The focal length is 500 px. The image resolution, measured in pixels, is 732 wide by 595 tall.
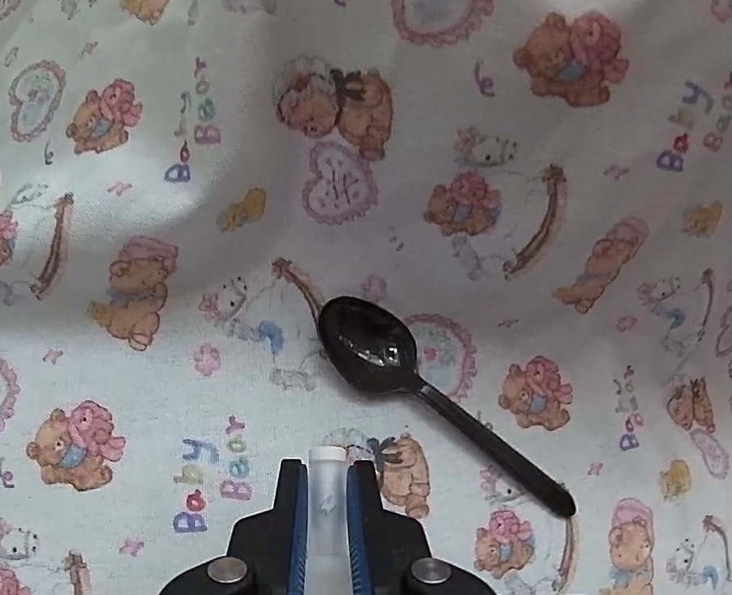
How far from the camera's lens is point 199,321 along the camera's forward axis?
0.164 metres

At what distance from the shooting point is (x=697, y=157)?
0.130m

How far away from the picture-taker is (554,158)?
0.461ft

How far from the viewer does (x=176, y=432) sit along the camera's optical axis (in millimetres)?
144

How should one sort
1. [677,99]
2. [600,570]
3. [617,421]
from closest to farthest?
[677,99]
[600,570]
[617,421]

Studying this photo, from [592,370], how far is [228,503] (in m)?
0.150

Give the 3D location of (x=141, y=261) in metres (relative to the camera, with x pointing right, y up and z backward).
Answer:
(-0.071, 0.013, -0.146)

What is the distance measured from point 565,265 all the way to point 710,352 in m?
0.118

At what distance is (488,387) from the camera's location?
180 millimetres

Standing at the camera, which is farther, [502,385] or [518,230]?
[502,385]

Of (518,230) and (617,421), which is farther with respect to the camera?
(617,421)

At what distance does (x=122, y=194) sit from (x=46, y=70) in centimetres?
8.5

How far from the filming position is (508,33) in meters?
0.119

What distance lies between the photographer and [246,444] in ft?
0.485

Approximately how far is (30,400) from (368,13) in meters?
0.162

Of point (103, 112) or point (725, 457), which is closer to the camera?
point (103, 112)

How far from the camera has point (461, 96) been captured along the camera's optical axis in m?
0.133

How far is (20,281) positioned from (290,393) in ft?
0.334

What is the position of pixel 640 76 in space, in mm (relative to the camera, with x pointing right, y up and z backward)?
(81, 66, -118)

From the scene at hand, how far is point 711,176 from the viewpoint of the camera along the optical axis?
5.31 inches

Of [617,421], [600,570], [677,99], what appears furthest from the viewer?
[617,421]

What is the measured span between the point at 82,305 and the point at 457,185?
0.131 metres

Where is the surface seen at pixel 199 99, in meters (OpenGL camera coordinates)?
(-0.047, 0.059, -0.131)
